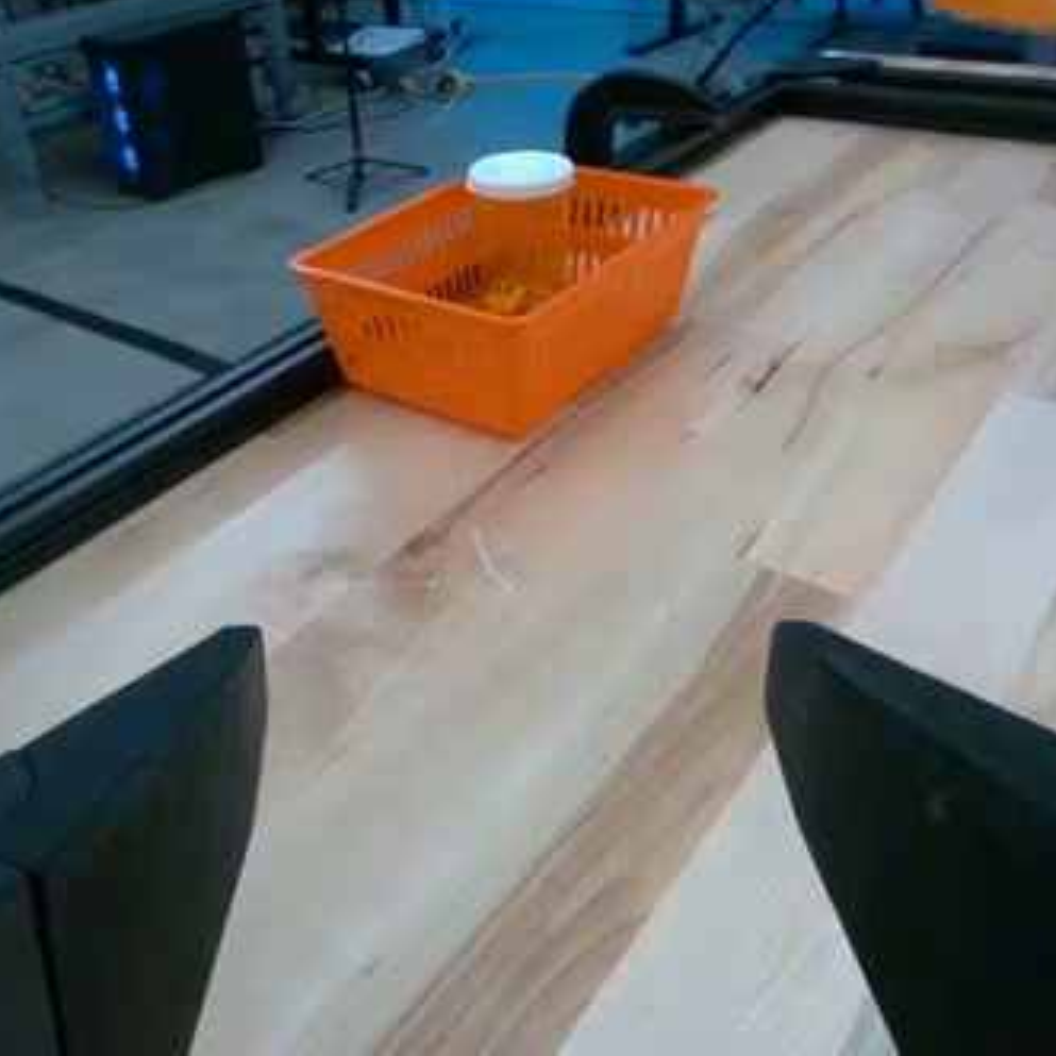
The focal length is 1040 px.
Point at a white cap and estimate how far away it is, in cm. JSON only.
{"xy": [521, 177], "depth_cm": 42.6}
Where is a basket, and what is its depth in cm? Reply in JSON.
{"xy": [483, 368], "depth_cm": 37.3}
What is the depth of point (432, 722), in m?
0.275
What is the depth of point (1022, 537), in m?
0.319
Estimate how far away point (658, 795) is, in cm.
25.0
